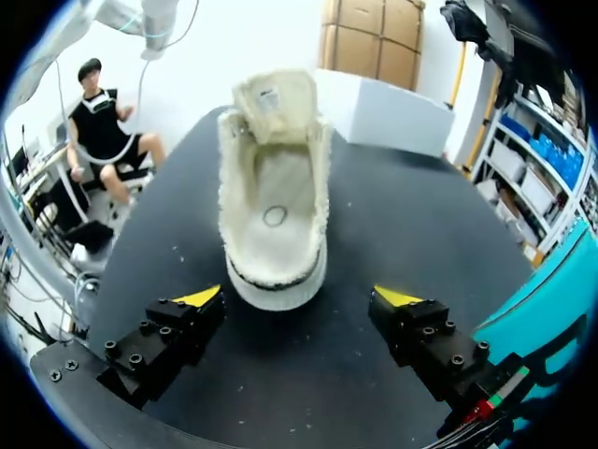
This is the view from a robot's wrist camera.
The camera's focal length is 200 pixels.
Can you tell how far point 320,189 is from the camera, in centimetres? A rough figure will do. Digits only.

14

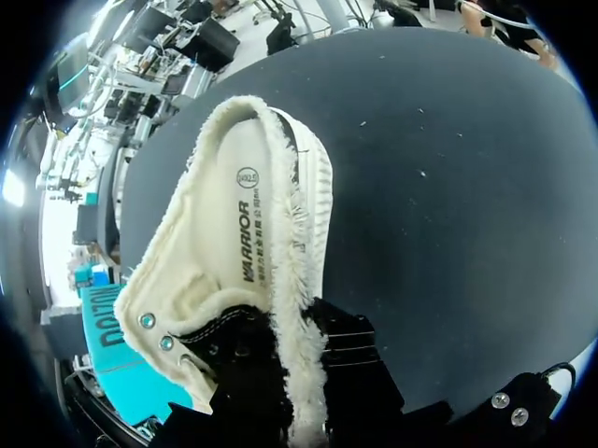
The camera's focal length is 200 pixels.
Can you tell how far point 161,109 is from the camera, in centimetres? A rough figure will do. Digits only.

140

